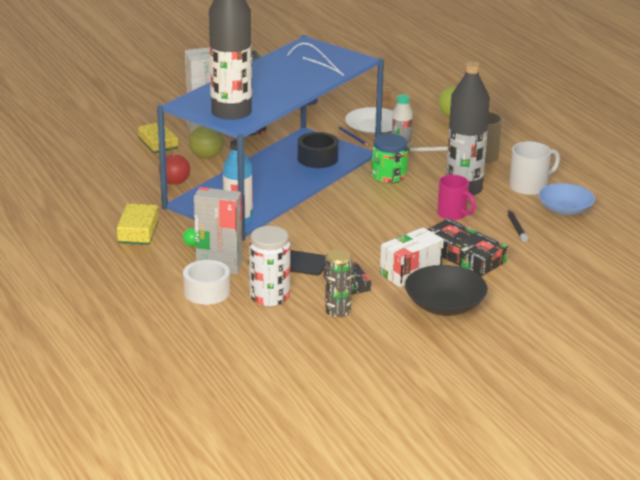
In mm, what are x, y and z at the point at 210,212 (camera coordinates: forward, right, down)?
(3008, -225, -56)

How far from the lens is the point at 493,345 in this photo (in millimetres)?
2859

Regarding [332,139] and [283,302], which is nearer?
[283,302]

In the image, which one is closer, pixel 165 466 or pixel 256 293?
pixel 165 466

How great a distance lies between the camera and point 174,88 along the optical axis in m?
3.877

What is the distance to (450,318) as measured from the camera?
2939mm

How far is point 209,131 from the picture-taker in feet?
11.451

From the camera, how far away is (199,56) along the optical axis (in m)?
3.550

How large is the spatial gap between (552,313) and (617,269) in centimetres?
23.8

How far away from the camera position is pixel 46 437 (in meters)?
2.590

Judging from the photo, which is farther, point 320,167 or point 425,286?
point 320,167

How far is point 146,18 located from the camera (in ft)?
14.109

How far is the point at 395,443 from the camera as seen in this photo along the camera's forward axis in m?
2.590

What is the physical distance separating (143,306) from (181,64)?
1220 mm

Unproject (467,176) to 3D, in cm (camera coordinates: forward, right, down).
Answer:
(335.8, 33.8, -14.6)

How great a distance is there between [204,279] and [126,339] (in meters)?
0.255

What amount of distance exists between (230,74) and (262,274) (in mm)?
451
